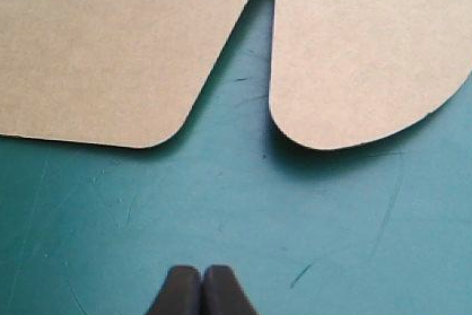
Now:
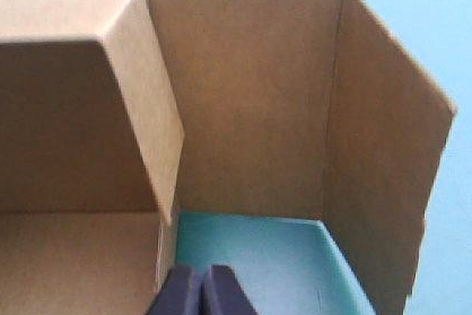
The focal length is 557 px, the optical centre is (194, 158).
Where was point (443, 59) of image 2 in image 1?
out of view
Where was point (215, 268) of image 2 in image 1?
on the gripper
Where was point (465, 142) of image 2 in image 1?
out of view
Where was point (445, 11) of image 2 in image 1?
out of view
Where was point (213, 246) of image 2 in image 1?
out of view
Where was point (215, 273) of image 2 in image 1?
on the gripper
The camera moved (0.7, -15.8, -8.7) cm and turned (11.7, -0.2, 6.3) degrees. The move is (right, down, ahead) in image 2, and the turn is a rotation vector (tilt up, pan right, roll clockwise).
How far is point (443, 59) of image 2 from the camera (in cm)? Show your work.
In image 1: out of view, so can't triangulate
Estimated depth ~ 46.8 cm
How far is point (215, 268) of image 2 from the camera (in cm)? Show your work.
In image 1: it moves with the camera, so can't triangulate
Estimated depth ~ 11.7 cm
